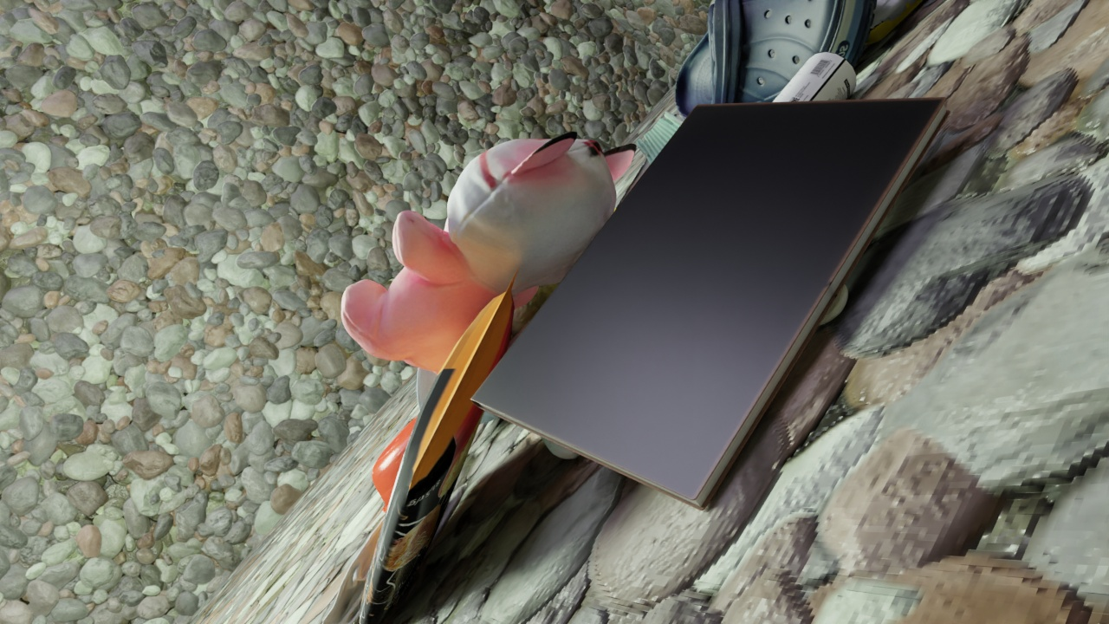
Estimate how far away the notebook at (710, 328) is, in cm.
36.4
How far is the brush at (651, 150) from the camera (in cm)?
40.3
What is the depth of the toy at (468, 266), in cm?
53.0
